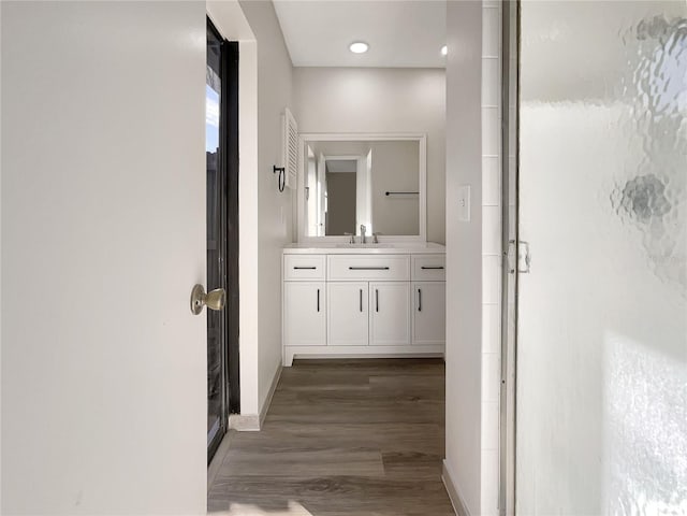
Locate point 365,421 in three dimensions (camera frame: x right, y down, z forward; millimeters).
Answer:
(116, 865, 2338)

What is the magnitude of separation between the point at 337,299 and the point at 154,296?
8.95ft

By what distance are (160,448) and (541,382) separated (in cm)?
93

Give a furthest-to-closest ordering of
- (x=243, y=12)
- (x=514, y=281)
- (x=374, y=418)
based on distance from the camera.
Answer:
(x=374, y=418), (x=243, y=12), (x=514, y=281)

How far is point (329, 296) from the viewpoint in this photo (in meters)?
3.38

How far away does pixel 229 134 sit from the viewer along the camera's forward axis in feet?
7.38

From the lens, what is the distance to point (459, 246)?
1.58 metres

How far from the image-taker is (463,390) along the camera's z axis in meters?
1.55

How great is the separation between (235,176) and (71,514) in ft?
6.19

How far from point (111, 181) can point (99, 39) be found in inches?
6.6

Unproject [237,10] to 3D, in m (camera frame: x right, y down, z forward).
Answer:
(-0.46, -1.08, 1.92)

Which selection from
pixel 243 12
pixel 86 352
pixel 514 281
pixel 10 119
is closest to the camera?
pixel 10 119

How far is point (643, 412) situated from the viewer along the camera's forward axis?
81 centimetres

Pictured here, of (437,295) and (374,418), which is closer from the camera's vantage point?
(374,418)

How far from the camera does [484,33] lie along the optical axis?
1.31 metres

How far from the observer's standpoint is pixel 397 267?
340 cm

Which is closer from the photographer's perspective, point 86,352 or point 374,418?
point 86,352

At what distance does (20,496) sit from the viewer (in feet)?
1.36

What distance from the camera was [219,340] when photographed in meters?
2.17

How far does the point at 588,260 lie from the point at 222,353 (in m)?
1.76

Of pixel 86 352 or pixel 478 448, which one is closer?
pixel 86 352

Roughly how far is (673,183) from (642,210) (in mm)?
80

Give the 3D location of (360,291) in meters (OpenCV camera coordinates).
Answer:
(0.13, 0.26, 3.39)
